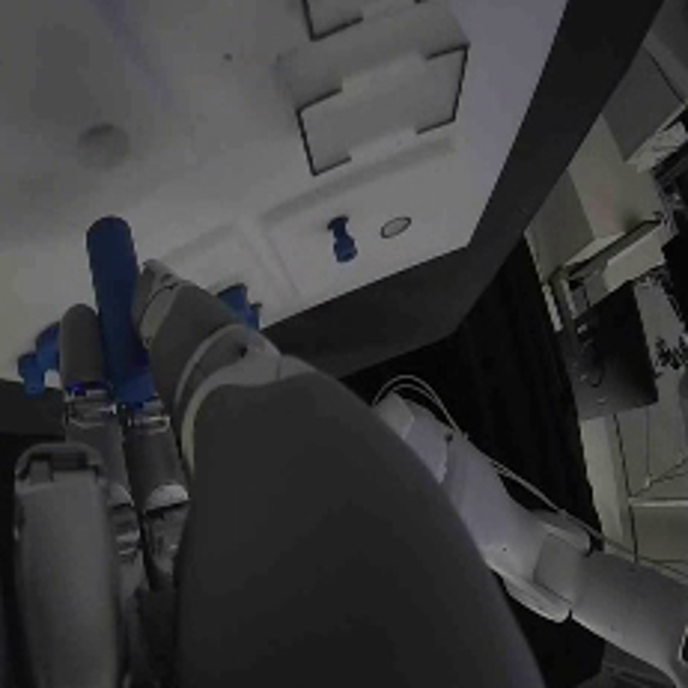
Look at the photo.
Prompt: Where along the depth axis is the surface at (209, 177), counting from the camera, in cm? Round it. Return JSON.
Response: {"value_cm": 17}

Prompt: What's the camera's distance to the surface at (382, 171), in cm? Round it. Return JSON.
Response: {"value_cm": 22}

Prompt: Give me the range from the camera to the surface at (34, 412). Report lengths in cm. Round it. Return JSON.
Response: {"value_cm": 31}

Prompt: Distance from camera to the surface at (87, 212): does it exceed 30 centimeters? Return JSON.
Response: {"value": false}

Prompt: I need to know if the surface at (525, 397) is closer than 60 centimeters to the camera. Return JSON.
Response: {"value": false}

